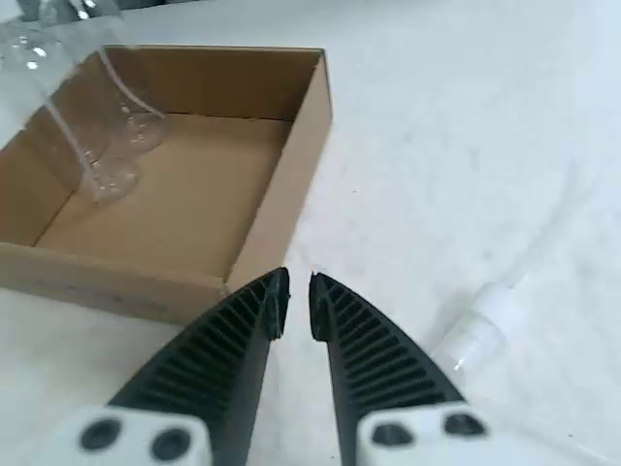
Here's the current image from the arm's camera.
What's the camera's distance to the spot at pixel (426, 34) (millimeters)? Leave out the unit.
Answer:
359
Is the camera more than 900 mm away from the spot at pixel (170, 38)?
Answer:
No.
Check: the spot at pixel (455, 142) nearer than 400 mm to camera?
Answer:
Yes.
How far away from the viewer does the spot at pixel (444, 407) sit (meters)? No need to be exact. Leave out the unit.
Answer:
0.08
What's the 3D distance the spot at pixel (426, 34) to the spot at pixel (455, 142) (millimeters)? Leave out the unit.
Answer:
131
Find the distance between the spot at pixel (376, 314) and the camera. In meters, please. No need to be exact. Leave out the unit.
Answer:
0.12
